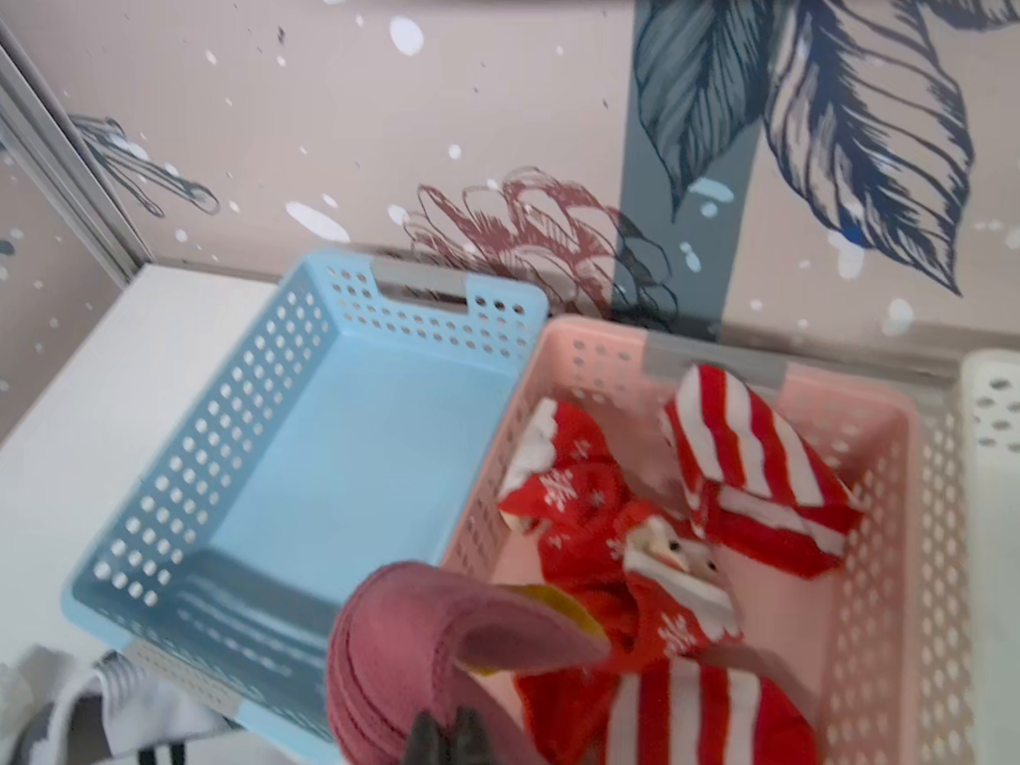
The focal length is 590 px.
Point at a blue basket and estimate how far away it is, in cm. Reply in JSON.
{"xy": [307, 481], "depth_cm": 45.5}
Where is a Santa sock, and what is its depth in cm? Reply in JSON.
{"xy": [768, 500], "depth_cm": 32.7}
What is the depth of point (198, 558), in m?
0.433
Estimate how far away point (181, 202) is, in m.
0.610
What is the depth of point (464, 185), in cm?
47.8
